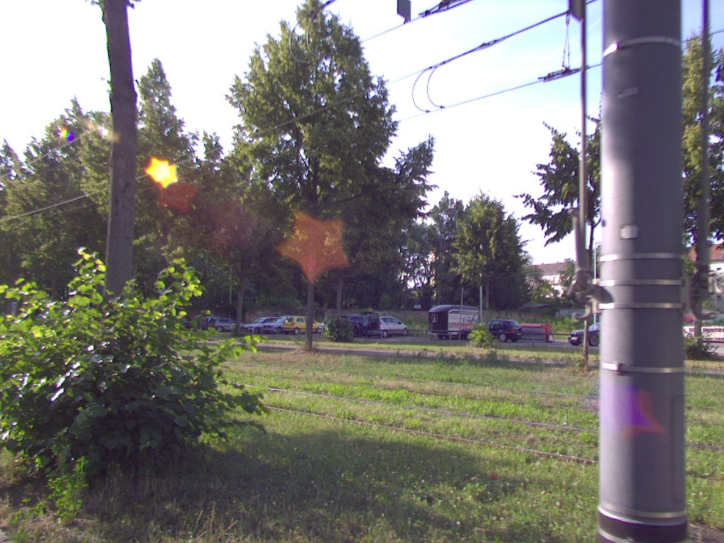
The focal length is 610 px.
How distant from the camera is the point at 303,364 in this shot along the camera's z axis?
1787 centimetres

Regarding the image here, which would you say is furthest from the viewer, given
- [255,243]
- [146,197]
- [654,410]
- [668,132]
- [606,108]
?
[255,243]

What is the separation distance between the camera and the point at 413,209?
2039 centimetres

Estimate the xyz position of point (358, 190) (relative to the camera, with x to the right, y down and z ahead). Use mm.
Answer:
(-101, -2764, 21851)

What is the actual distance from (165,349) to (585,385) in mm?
9314

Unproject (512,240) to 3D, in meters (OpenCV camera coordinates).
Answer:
(6.73, -1.34, 27.03)

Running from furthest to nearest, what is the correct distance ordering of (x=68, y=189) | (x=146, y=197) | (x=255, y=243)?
(x=255, y=243)
(x=68, y=189)
(x=146, y=197)

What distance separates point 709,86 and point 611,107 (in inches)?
13.8

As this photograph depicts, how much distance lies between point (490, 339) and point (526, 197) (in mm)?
14563

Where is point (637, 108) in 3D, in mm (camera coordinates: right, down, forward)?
(1073, -615, 2360)

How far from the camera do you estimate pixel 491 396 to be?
1059 centimetres

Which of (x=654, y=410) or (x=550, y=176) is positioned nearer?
(x=654, y=410)

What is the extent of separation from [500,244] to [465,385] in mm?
15784

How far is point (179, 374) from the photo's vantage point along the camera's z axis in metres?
5.94

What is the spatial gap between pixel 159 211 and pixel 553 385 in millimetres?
18486

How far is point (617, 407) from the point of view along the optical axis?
907 centimetres

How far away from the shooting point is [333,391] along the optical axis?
36.6 feet

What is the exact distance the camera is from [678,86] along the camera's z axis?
2354 millimetres

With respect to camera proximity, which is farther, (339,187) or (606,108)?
(339,187)

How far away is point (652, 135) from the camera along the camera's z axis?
2.32 meters

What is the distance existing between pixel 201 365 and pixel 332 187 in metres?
14.6

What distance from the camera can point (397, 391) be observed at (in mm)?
11216

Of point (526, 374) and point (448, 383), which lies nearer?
point (448, 383)
